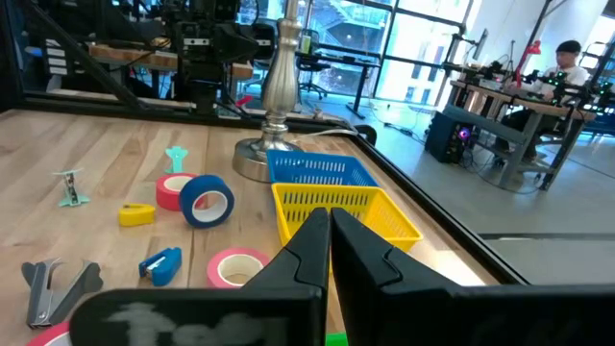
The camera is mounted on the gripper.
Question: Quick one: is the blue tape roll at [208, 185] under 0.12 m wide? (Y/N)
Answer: Y

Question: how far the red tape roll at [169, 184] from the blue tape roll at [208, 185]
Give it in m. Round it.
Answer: ~0.10 m

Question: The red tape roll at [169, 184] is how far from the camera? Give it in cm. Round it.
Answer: ~42 cm

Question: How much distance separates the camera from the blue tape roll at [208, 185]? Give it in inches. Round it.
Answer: ~14 in

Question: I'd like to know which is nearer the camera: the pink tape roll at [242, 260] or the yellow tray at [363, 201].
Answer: The pink tape roll

